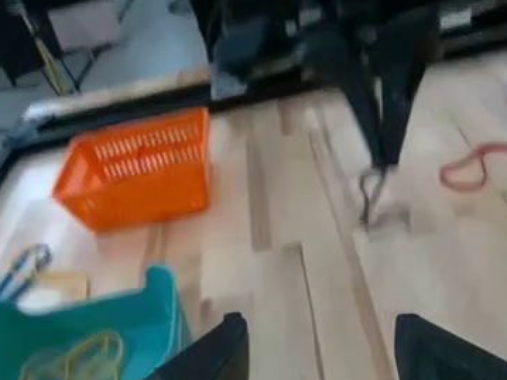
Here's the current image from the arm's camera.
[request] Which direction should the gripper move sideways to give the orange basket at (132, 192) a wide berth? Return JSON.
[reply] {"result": "right"}
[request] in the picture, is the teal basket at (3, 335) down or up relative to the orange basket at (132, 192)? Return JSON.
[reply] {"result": "down"}
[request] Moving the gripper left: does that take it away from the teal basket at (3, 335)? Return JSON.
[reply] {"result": false}
